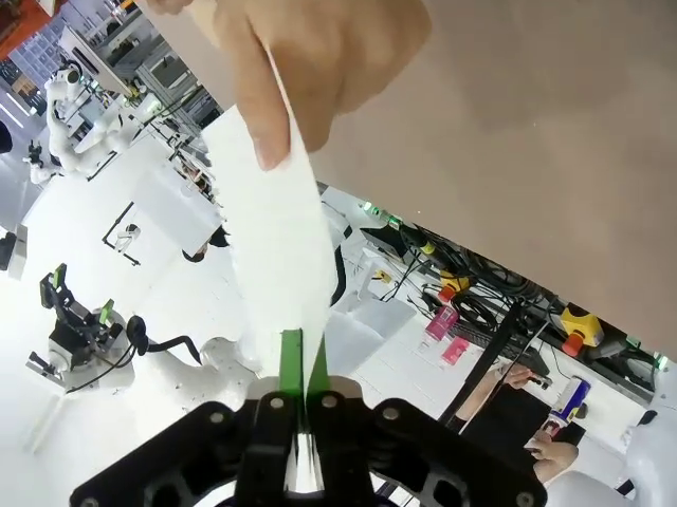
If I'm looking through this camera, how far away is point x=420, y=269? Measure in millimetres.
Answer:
1116 mm
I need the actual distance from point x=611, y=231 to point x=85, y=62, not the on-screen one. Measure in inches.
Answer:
102.2 in
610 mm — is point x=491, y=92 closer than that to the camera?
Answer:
yep
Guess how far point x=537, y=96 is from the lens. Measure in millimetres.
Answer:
223 mm
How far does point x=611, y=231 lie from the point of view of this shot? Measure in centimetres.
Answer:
27.0 cm
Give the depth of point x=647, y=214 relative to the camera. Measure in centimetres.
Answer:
22.0 cm
